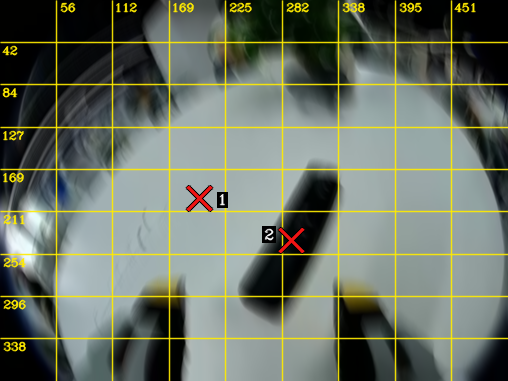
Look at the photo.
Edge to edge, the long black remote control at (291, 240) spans 1.7 in.
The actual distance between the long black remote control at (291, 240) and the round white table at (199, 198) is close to 5.5 in.
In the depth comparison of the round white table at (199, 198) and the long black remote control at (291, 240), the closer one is the long black remote control.
